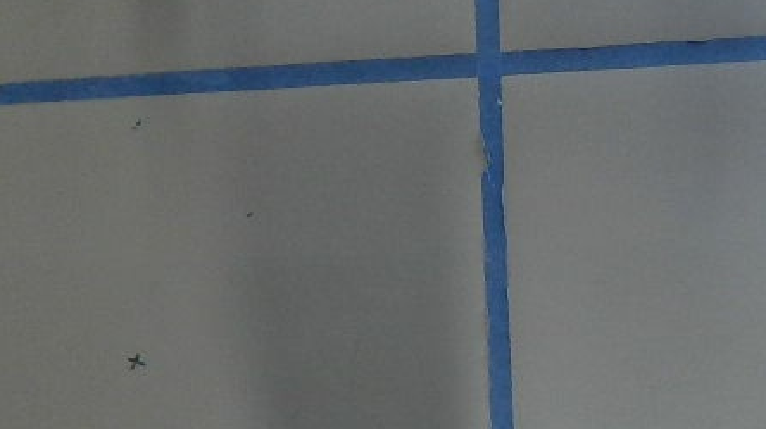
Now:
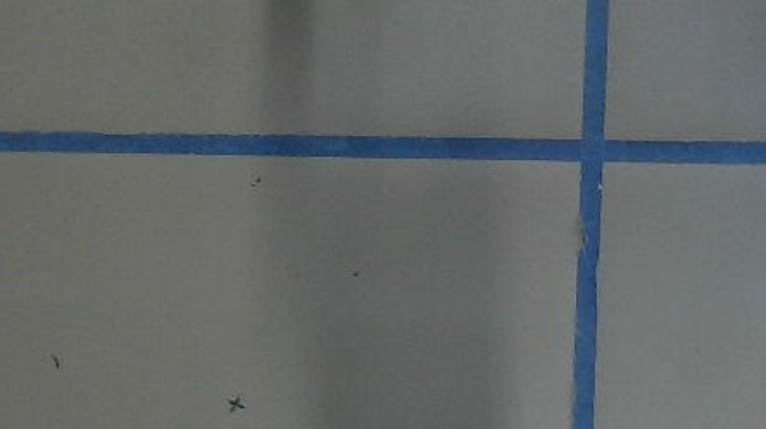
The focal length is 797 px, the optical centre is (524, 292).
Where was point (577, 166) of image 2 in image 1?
[473, 82]
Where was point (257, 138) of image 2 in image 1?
[134, 78]
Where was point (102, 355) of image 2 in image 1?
out of view
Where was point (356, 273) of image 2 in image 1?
[250, 213]
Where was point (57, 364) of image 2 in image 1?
out of view
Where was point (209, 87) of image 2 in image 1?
[79, 26]
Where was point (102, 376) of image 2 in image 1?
out of view
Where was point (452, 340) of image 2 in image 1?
[357, 277]
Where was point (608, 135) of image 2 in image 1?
[504, 46]
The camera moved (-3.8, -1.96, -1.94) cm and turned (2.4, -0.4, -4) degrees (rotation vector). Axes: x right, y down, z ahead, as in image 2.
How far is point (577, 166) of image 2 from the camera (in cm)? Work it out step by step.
Same point in image 1: (473, 82)
Lens distortion: small
With the camera's turn undone = (473, 82) rotated by (-2.4, 0.4, 4) degrees = (493, 115)
Parallax in x = 493 − 577 = -84 px
Pixels from centre = 493 − 524 = -31 px
Depth = (focal length × move right − pixels from centre × move ahead) / parallax = (797 × (-3.8) − (-31) × (-1.94)) / (-84) = (-3028.6 − 60.14) / (-84) = -3088.74 / (-84) = 36.8 cm
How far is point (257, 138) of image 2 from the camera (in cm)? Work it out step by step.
Same point in image 1: (134, 78)
Lens distortion: small
With the camera's turn undone = (134, 78) rotated by (-2.4, 0.4, 4) degrees = (160, 88)
Parallax in x = 160 − 257 = -97 px
Pixels from centre = 160 − 524 = -364 px
Depth = (focal length × move right − pixels from centre × move ahead) / parallax = (797 × (-3.8) − (-364) × (-1.94)) / (-97) = (-3028.6 − 706.16) / (-97) = -3734.76 / (-97) = 38.5 cm
